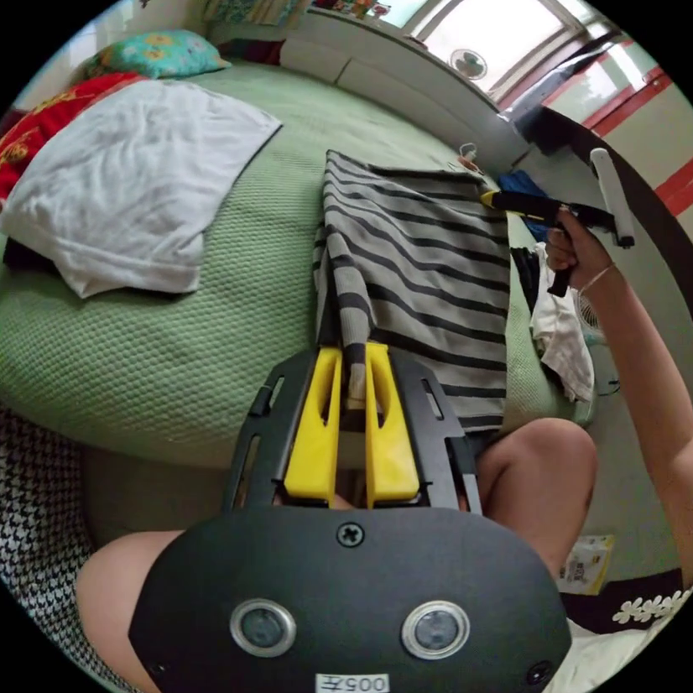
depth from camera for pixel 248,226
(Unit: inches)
~10.7 in

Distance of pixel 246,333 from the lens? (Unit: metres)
~0.240 m

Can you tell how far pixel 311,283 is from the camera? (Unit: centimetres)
~27.7 cm

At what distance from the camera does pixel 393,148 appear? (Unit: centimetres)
~61.0 cm

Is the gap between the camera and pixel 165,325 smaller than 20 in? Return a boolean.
True

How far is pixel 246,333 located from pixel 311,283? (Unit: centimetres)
~9.7 cm

